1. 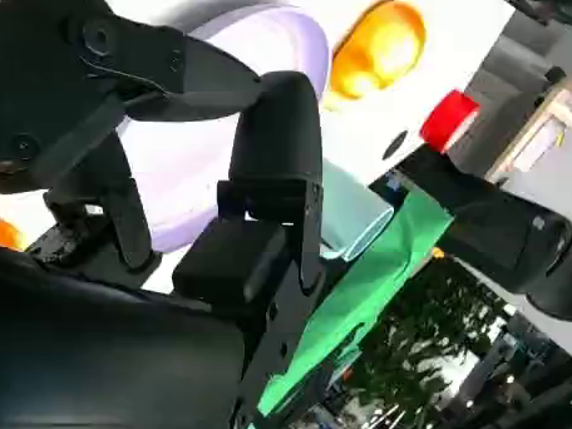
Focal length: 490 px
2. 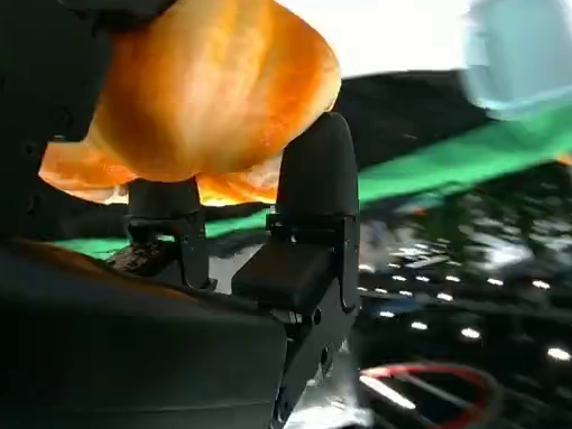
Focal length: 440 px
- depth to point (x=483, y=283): 4.3 m.
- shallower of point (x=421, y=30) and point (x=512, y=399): Point (x=421, y=30).
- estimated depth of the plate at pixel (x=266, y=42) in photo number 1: 0.3 m.
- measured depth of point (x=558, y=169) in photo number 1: 2.3 m.
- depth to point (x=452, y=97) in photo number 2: 0.8 m.
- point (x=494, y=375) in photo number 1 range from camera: 4.4 m.
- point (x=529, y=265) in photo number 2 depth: 4.2 m.
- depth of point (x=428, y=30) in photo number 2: 0.4 m.
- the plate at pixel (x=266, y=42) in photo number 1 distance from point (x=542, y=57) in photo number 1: 2.4 m.
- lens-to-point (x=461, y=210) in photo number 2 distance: 4.5 m.
